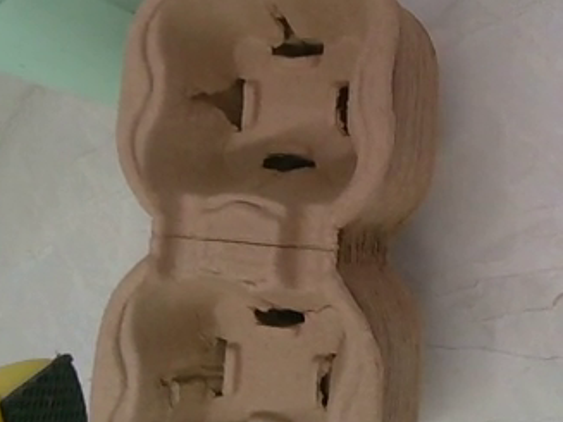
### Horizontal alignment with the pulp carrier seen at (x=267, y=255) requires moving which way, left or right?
left

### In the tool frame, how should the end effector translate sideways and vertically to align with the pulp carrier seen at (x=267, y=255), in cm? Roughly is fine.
4 left, then 6 down

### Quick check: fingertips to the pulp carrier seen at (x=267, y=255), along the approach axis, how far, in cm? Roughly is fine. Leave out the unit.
12

